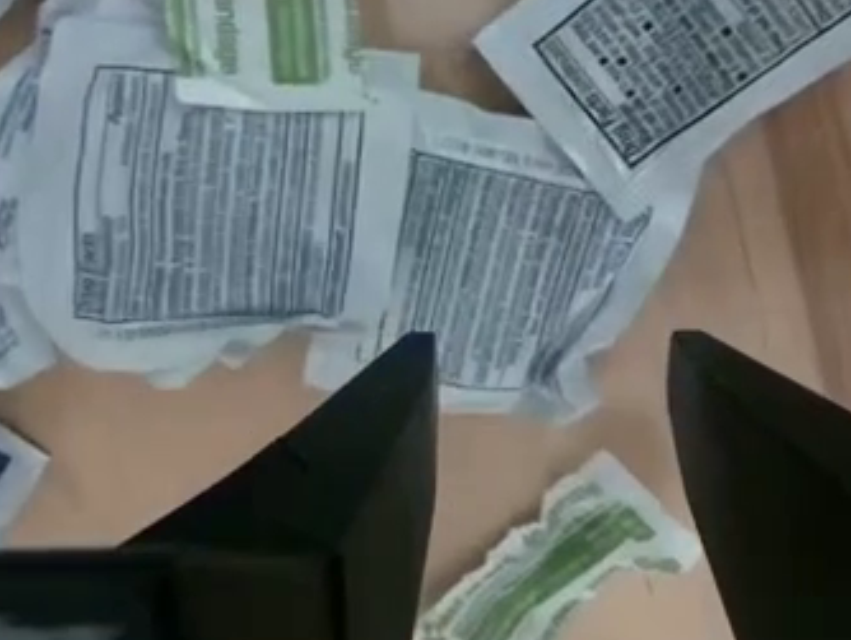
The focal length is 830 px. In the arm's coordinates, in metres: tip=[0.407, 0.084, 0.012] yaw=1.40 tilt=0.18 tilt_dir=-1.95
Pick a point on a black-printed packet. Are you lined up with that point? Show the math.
Black-printed packet: pixel (498, 266)
Where the gripper would land: (576, 326)
Offset right in the picture ≈ -0.011 m
Offset up in the picture ≈ 0.010 m
Picture right, in the arm's axes = (cos(yaw), sin(yaw)) = (cos(1.40), sin(1.40)) = (0.170, 0.985)
Picture up, in the arm's axes = (-sin(yaw), cos(yaw)) = (-0.985, 0.170)
Move = offset right · picture right + offset up · picture up = -0.011 · (0.170, 0.985) + 0.010 · (-0.985, 0.170) = (-0.012, -0.009) m
Goal = tip + move = (0.407, 0.084) + (-0.012, -0.009) = (0.395, 0.075) m
Length of the move = √((-0.012)² + (-0.009)²) = 0.015 m
Lined up (within 0.02 m)? 0.015 < 0.02, so yes
